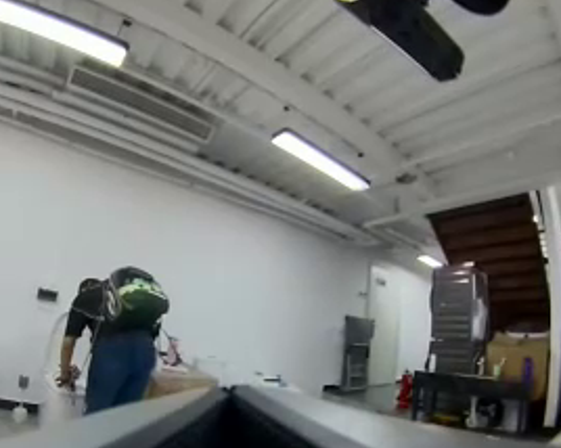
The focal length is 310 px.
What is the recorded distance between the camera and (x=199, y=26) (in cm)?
168.3

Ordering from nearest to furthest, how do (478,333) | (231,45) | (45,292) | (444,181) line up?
(231,45), (45,292), (478,333), (444,181)

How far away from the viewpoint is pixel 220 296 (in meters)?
3.219

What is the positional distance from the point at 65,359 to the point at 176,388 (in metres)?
0.821

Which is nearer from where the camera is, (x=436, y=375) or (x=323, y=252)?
(x=436, y=375)

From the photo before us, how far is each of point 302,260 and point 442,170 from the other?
198.8cm

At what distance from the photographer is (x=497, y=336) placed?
2907mm

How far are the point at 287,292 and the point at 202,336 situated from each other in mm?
1268

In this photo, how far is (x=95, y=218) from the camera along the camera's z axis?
8.227ft

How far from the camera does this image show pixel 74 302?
152.5 cm

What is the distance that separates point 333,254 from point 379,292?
1179mm

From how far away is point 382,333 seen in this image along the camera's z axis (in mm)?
4916

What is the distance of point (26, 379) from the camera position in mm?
1724

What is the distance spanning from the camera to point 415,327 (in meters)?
5.489

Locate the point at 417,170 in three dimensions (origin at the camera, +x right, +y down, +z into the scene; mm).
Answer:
(1435, -556, 3216)

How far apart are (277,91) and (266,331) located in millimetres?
2606

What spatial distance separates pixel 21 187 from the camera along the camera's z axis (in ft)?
6.928

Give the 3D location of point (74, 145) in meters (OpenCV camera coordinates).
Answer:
(-1.838, -0.741, 2.412)

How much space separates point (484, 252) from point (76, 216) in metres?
4.648

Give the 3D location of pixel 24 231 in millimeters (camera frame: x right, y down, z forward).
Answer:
(-2114, 44, 2072)

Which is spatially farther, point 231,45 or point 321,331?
point 321,331

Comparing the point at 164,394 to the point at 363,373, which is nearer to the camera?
the point at 164,394

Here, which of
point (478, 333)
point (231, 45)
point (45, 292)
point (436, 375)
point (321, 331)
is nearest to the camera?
point (231, 45)
